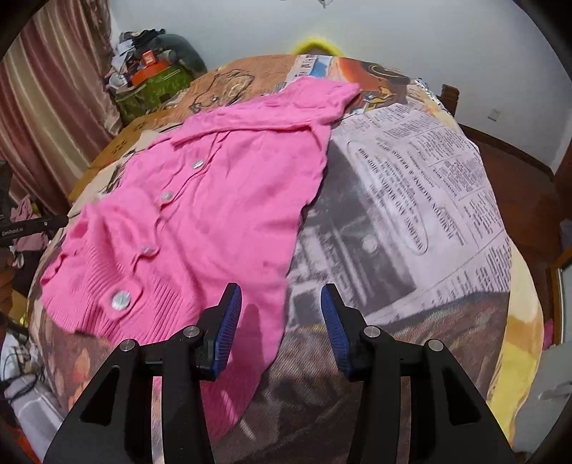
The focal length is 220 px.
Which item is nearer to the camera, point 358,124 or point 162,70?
point 358,124

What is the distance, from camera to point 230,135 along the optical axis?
25.1 cm

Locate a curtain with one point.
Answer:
(54, 89)

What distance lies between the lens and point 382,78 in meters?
0.41

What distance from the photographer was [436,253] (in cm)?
13.7

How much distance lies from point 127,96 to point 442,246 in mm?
1879

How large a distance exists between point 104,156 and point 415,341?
1.01 meters

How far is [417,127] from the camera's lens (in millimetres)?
201

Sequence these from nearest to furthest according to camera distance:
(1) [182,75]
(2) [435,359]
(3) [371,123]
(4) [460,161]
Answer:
1. (2) [435,359]
2. (4) [460,161]
3. (3) [371,123]
4. (1) [182,75]

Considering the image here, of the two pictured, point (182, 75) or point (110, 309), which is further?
point (182, 75)

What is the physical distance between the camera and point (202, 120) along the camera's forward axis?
287 millimetres

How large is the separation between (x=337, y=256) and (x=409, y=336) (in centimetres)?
8.1

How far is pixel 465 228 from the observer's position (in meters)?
0.13

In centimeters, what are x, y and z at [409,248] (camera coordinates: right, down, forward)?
(9.9, 0.9, 14.8)

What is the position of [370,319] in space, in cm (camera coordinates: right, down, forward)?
(6.0, 5.4, 13.0)

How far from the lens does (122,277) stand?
126mm

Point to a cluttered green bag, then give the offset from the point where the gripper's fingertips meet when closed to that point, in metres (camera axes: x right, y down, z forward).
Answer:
[154, 89], offset (-0.840, -1.020, 0.918)

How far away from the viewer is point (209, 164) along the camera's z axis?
237mm

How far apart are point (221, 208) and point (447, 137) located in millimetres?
259
